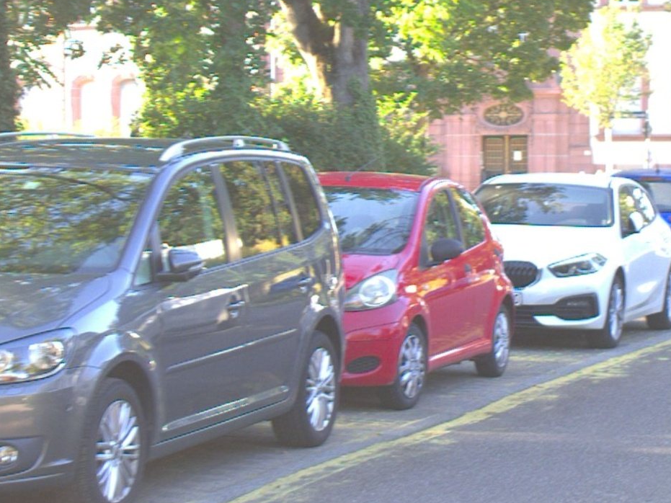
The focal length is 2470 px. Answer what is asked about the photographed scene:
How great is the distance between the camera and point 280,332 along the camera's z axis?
12.2m

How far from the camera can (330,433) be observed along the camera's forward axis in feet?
43.1

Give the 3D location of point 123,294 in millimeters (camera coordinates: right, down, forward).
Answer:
(-923, 185, 10742)

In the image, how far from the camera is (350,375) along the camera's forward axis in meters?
13.4

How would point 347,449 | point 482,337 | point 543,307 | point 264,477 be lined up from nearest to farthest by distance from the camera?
1. point 264,477
2. point 347,449
3. point 482,337
4. point 543,307

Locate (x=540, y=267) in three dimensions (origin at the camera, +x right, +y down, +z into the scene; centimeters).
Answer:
(168, 13, 2037)

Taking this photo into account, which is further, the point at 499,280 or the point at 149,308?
the point at 499,280

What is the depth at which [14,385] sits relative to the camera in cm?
1029

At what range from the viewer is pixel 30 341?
10.4 meters

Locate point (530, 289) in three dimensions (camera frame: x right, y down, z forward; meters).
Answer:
(1.40, 0.27, 17.89)

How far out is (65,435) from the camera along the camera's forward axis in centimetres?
1024

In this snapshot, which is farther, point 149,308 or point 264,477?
point 264,477

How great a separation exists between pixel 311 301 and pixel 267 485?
1.29m

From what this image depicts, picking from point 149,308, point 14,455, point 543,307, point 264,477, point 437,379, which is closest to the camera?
point 14,455

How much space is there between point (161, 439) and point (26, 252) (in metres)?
2.00

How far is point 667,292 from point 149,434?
38.8ft

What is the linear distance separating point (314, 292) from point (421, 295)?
274cm

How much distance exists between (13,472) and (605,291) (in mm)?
10739

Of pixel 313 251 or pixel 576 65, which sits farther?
pixel 576 65

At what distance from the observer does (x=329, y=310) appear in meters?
12.9

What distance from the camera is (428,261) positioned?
1573cm

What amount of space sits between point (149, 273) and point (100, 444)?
3.10 feet

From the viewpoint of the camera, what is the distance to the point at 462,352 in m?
16.3
